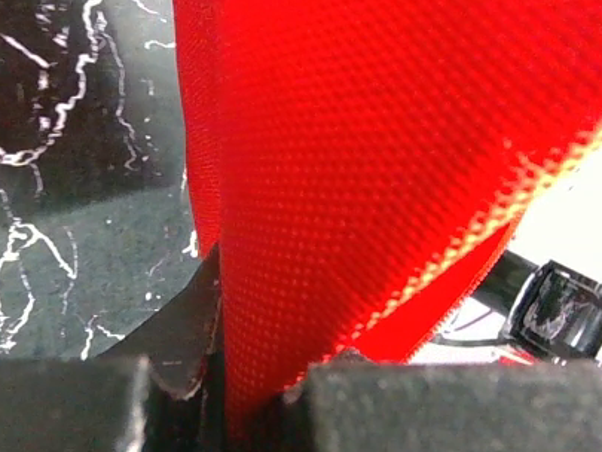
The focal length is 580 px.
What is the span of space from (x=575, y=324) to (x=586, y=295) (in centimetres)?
2.7

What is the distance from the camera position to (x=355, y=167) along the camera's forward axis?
0.213 feet

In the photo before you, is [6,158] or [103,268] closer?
[6,158]

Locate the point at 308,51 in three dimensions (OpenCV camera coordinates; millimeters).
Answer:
(1, -20, 67)

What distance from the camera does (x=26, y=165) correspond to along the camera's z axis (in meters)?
0.191

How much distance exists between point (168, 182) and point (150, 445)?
0.213 metres

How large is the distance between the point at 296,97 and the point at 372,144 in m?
0.012

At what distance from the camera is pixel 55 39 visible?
17.8 cm

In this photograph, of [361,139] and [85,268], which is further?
[85,268]

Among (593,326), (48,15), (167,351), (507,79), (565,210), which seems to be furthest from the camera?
(565,210)

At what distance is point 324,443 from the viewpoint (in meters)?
0.032

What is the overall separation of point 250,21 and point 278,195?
0.023 metres

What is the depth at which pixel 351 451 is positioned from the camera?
3.1 cm

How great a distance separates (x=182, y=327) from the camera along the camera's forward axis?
0.294 feet

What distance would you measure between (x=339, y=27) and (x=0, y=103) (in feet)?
0.487

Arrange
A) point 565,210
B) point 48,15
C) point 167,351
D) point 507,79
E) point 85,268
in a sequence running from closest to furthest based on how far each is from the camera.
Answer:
point 507,79, point 167,351, point 48,15, point 85,268, point 565,210

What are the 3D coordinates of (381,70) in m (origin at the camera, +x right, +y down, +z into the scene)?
(0.009, -0.017, 0.063)

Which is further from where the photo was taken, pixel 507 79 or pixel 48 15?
pixel 48 15

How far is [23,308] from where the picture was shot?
21.8 cm

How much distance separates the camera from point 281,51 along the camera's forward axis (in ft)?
0.228

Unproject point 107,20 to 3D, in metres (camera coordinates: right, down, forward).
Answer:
(-0.066, -0.070, 0.189)

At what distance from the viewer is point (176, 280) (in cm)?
28.0
